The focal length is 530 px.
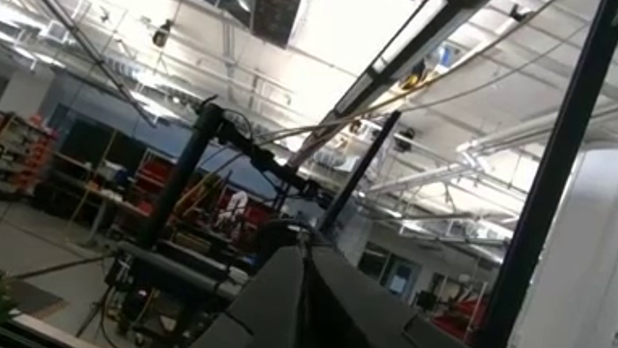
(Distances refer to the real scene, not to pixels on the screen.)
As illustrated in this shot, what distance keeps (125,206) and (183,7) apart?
1.926m

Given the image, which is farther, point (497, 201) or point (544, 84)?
point (497, 201)

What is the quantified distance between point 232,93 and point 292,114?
630mm

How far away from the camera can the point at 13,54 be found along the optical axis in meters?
4.655

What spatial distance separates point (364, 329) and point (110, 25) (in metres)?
5.364

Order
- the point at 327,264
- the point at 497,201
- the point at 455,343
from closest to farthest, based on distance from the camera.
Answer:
the point at 455,343
the point at 327,264
the point at 497,201

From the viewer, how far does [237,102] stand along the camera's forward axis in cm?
518.1

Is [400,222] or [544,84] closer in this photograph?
[544,84]

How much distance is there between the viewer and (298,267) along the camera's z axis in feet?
0.309

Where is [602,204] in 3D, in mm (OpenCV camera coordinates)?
(1785, 189, 3370)

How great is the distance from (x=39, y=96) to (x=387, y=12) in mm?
3316

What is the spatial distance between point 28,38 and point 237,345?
5.485 meters

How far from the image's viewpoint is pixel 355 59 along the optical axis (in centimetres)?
419.3

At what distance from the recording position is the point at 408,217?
5.065 meters

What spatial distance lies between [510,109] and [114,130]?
348.3 centimetres

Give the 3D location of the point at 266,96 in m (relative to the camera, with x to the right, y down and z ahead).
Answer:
(-0.433, -0.768, 5.192)

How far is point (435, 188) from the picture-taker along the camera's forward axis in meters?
5.033

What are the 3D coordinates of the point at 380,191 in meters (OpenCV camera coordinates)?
(0.668, 0.170, 5.055)

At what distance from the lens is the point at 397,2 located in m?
3.316

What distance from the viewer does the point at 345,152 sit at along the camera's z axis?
4.870 m

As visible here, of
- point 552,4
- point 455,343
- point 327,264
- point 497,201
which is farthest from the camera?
point 497,201

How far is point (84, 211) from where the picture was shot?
4.805 metres

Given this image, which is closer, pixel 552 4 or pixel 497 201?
pixel 552 4
